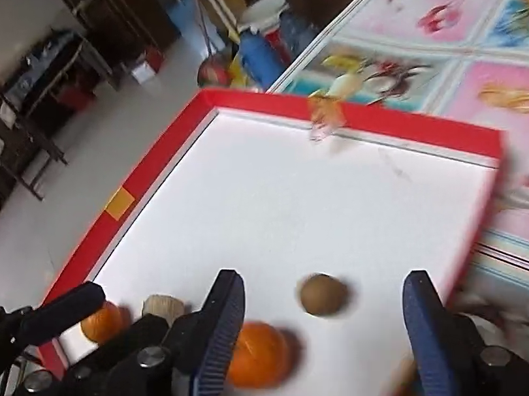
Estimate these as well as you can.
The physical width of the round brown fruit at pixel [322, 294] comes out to 24 mm.
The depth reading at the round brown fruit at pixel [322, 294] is 179 mm.
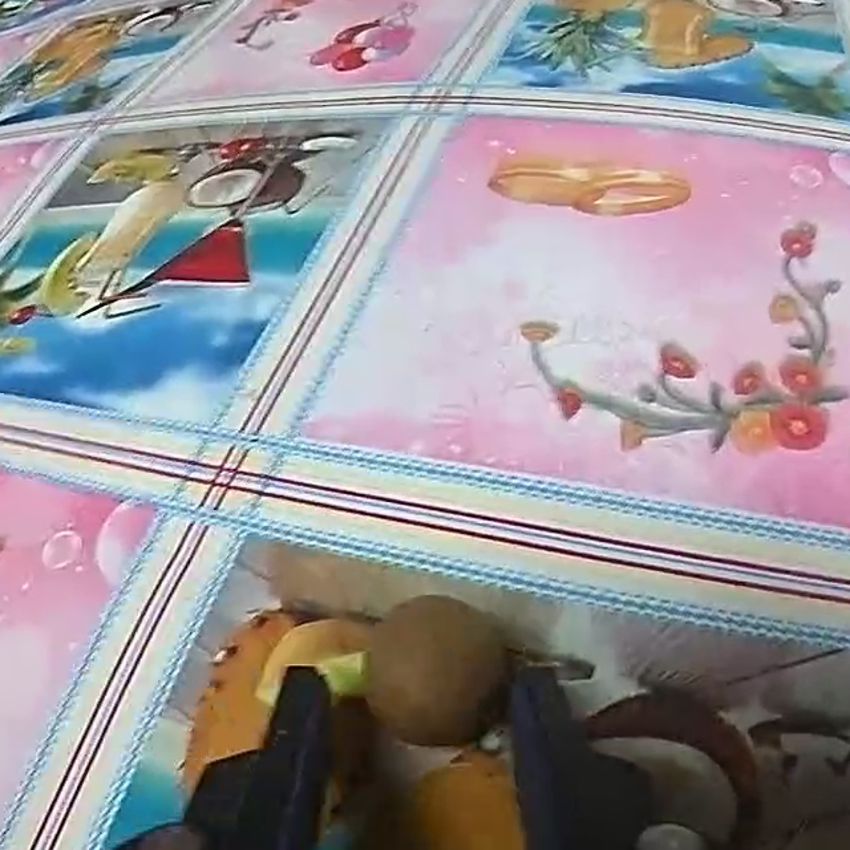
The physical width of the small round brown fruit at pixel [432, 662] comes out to 21 mm.
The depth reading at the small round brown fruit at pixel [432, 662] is 120 mm.
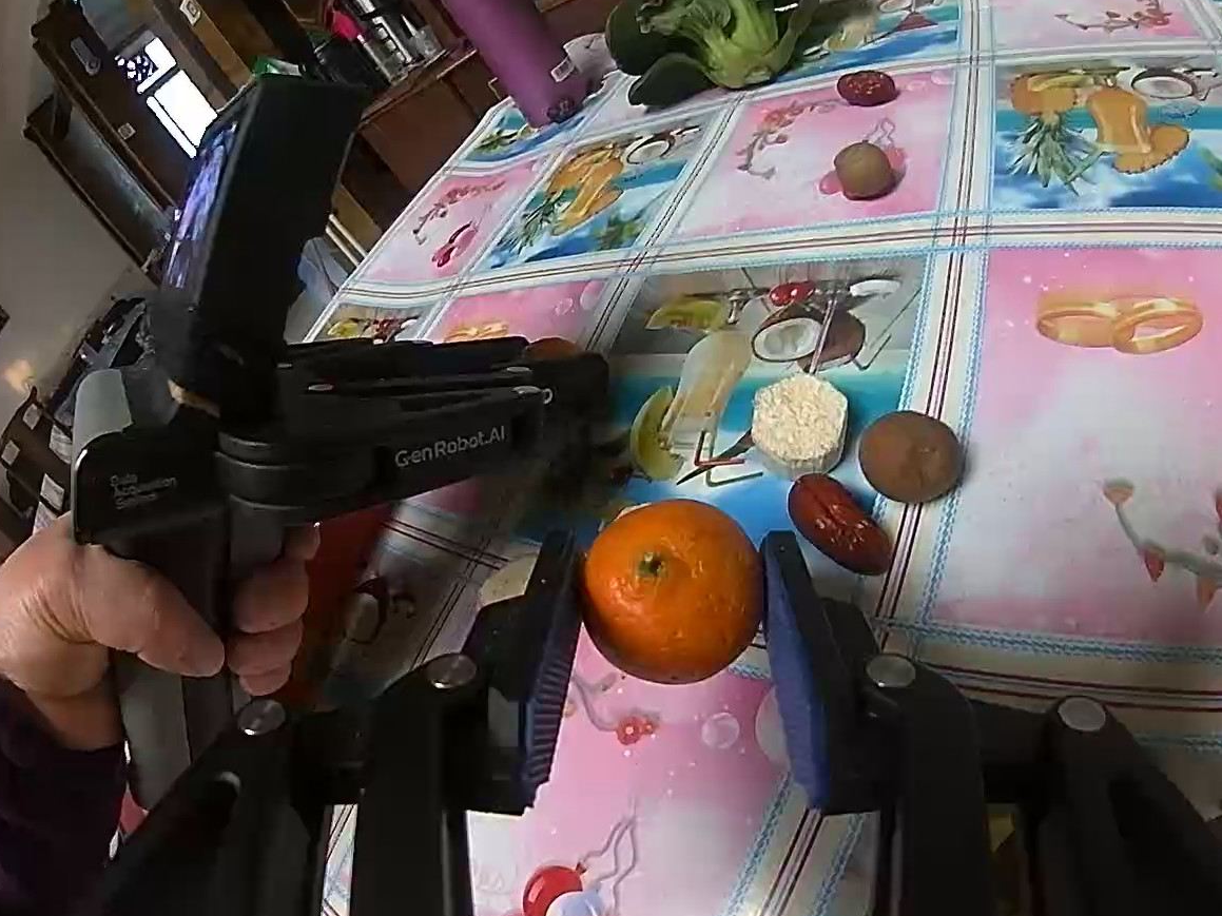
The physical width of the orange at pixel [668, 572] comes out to 31 mm.
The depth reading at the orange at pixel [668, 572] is 103 mm.
